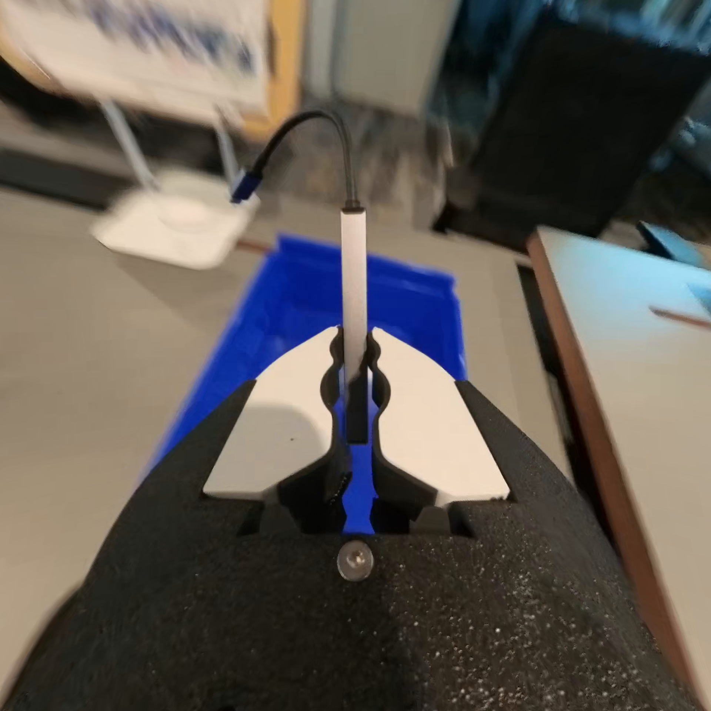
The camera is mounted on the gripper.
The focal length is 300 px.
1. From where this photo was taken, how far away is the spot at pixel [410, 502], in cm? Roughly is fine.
7 cm.
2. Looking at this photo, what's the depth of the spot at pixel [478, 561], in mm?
48 mm.
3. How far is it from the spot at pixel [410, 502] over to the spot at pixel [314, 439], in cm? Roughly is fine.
3 cm.
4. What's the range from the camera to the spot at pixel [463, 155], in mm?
2648 mm.
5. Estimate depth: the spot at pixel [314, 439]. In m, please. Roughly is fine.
0.07 m.
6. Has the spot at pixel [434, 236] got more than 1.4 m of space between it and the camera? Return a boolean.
False
